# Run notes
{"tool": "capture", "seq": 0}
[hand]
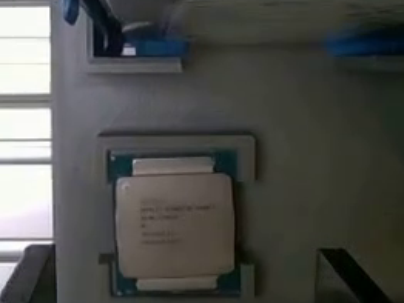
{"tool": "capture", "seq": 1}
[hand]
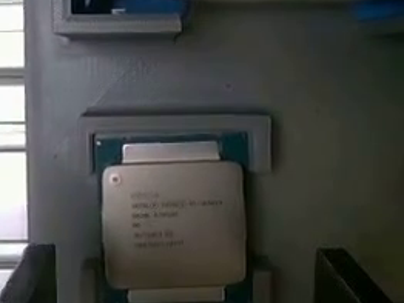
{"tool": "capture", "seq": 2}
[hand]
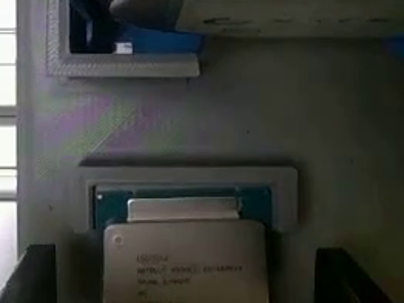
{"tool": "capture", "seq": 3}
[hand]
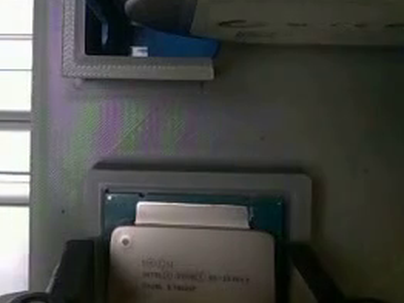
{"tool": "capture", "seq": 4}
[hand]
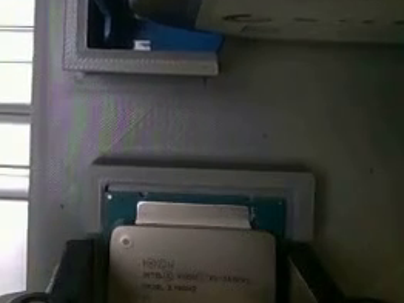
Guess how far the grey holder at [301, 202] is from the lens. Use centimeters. 15.8
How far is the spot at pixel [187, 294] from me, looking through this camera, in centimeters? 14.3
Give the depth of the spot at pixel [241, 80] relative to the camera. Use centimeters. 16.3
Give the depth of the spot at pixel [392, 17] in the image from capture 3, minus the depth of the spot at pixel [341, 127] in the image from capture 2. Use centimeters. -5.7
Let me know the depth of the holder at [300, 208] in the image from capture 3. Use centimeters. 16.1
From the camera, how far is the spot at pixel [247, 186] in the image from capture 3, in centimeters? 16.0
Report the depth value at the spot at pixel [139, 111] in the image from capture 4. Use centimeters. 16.2
